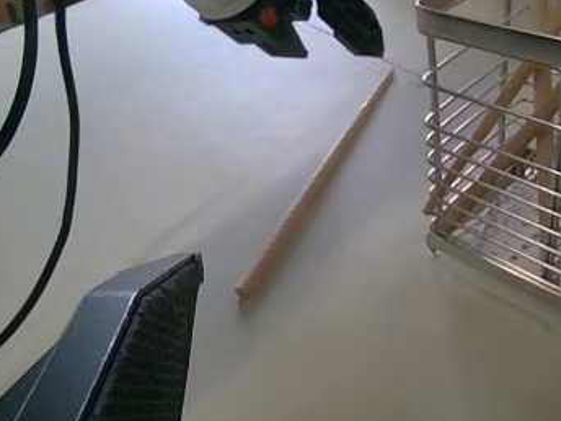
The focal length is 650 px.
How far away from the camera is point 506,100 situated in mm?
267

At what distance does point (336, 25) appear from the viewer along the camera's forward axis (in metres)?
0.391

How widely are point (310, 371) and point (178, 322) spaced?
0.219 metres

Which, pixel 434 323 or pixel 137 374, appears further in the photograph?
pixel 434 323

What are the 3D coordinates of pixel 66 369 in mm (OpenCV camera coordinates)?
(-22, 17, 67)

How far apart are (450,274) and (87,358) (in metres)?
0.281

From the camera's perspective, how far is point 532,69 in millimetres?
251

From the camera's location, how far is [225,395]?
29.4 centimetres

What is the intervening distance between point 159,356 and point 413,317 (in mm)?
248

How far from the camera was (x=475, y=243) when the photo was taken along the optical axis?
1.069 feet

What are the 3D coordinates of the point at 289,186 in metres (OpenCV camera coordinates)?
(0.006, -0.015, 0.407)

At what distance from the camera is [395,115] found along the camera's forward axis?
448 mm

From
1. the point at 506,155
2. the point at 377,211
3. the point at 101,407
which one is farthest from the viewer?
the point at 377,211

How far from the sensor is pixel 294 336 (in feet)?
1.029

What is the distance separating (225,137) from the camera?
18.26 inches

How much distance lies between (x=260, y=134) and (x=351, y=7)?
0.118m

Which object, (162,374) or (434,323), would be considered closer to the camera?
(162,374)

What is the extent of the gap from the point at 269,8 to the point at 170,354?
11.24 inches

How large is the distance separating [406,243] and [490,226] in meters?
0.047

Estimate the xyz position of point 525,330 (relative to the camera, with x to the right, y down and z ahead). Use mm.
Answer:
(113, 55, 292)

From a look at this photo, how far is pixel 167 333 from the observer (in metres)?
0.082

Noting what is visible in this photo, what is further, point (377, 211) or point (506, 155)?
point (377, 211)

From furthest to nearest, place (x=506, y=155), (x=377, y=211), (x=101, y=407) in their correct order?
1. (x=377, y=211)
2. (x=506, y=155)
3. (x=101, y=407)
